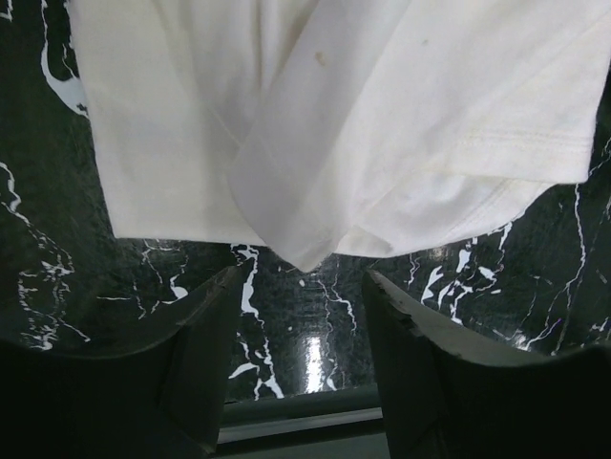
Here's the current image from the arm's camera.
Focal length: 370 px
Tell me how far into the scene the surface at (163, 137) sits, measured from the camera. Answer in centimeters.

Approximately 15.6 centimeters.

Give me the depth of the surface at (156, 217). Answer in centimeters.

16.5 centimeters from the camera.

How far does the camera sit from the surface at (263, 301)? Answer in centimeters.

The surface at (263, 301) sits about 20.1 centimeters away.

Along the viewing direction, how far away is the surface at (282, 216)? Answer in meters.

I'd estimate 0.145 meters.

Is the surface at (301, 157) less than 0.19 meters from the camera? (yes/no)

yes

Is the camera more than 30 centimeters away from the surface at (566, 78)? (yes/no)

no

